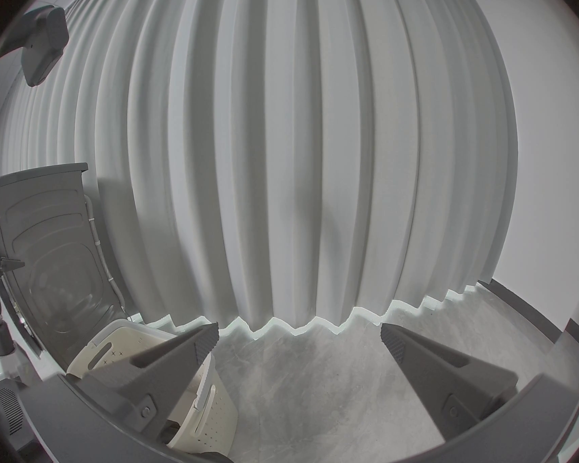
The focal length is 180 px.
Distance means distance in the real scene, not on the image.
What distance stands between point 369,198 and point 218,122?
0.625m

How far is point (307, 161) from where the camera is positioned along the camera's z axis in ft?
1.880

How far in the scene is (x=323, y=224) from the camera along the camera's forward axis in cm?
67.7

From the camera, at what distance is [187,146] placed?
0.512 metres

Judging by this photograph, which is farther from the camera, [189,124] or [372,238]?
[372,238]

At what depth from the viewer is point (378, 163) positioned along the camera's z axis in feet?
2.033

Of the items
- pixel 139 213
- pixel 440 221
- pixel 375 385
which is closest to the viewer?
pixel 375 385

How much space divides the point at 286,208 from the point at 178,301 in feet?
2.201

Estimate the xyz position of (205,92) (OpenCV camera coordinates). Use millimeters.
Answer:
(-299, -495, 496)

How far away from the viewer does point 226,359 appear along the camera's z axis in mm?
615

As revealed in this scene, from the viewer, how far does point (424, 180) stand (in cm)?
62.0

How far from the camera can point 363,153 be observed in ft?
1.801

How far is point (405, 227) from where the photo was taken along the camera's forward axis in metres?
0.633

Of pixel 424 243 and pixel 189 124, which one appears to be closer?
pixel 189 124

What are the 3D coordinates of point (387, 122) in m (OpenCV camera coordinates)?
(0.371, -0.423, 0.555)

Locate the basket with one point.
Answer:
(122,347)

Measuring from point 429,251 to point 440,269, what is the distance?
0.191m

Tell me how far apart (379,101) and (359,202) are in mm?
418
